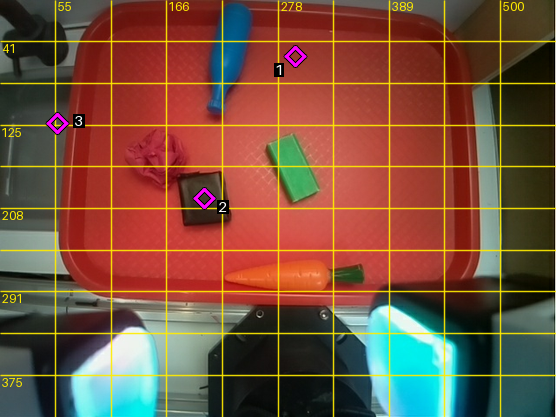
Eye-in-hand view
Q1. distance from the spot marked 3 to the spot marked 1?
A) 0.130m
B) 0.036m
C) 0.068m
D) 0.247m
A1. D)

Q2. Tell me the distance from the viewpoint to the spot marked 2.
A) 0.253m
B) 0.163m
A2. A)

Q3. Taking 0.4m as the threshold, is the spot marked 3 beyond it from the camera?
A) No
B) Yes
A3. A)

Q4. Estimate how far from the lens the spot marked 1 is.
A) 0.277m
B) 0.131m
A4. A)

